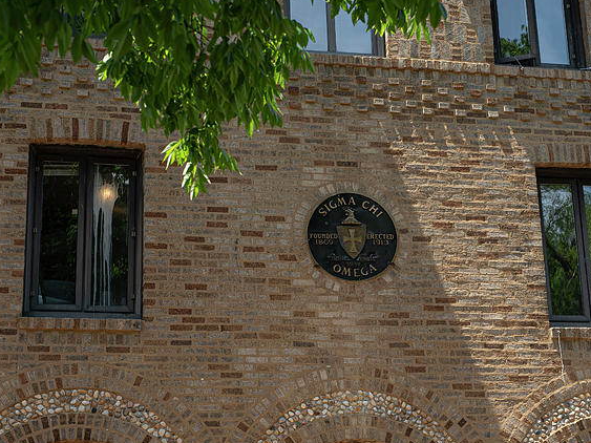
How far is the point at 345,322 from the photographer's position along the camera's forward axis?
34.4 feet

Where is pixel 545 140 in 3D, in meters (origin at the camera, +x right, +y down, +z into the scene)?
(2.75, -0.90, 11.52)

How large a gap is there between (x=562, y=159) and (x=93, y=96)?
5027 millimetres

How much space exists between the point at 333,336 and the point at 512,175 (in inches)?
107

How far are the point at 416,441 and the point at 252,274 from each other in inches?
90.2

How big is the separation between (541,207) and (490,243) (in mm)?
900

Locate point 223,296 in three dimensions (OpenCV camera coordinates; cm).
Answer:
(-71, 73, 1034)

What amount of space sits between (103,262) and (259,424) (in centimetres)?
223

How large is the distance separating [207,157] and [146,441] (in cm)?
315

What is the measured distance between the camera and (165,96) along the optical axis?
7.19 metres

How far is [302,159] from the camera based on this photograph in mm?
10976

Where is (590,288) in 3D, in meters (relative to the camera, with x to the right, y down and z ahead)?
(3.18, 0.72, 11.23)

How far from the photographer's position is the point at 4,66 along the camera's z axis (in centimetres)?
602

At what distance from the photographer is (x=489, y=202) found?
11.1m

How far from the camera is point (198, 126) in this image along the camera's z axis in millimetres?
7988

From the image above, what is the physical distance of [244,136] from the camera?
430 inches

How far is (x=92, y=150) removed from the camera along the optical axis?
10757 mm

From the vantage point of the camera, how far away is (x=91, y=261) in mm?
10452
